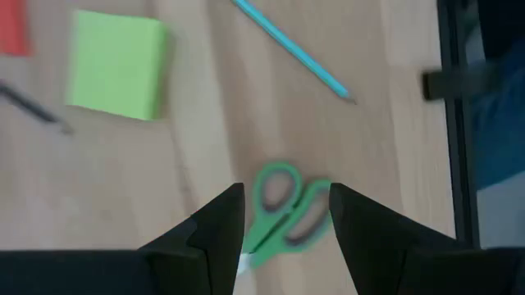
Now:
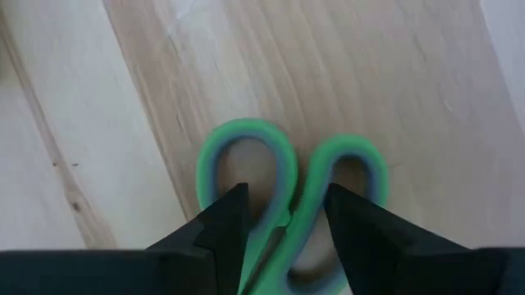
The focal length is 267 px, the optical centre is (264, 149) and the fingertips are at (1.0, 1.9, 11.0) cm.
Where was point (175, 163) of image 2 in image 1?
[239, 177]
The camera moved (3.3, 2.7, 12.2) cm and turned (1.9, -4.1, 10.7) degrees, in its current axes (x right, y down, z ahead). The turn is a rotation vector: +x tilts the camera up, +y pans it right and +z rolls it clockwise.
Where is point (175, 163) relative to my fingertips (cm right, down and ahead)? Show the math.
Match in image 1: (239, 177)
Lens distortion: small
With the camera's turn undone = (239, 177) rotated by (-1.9, 4.1, -10.7) degrees = (264, 188)
Shift in x = 264 - 175 = 89 px
Pixels from centre = 264 - 264 = 0 px
Depth = (focal length * move right - pixels from centre * move ahead) / shift = (267 * 3.3 - 0 * 12.2) / 89 = (881.1 - 0) / 89 = 881.1 / 89 = 9.9 cm
Right of the camera = (x - centre x) * depth / focal length = (175 - 264) * 9.9 / 267 = -3.3 cm
Down from the camera = (y - centre y) * depth / focal length = (163 - 149) * 9.9 / 267 = 0.5 cm
Offset = (right, down, depth) - fingertips = (-3.3, 0.5, 9.9) - (1.0, 1.9, 11.0) = (-4.3, -1.4, -1.1) cm
If I closed now, would that point be between the fingertips? maybe
